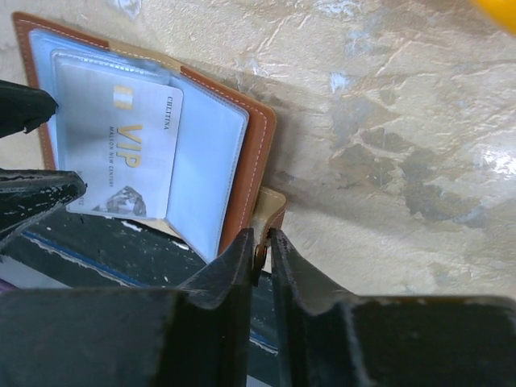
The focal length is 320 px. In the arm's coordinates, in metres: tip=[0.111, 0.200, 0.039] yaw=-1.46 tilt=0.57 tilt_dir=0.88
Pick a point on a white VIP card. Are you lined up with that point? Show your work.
White VIP card: pixel (117, 120)
Going straight down, the gripper lands at: (266, 230)
Gap right in the picture ≈ -0.080 m
Gap up in the picture ≈ 0.046 m
Picture right, in the arm's axes = (cos(yaw), sin(yaw)) = (cos(-1.46), sin(-1.46)) = (0.111, -0.994)
Picture up, in the arm's axes = (-sin(yaw), cos(yaw)) = (0.994, 0.111)
Move = gap right × picture right + gap up × picture up = -0.080 × (0.111, -0.994) + 0.046 × (0.994, 0.111) = (0.037, 0.085) m
Target = tip + move = (0.111, 0.200) + (0.037, 0.085) = (0.148, 0.285) m
Length of the move = √(0.037² + 0.085²) = 0.093 m
Lined up (within 0.02 m)? 0.093 ≥ 0.02, so no
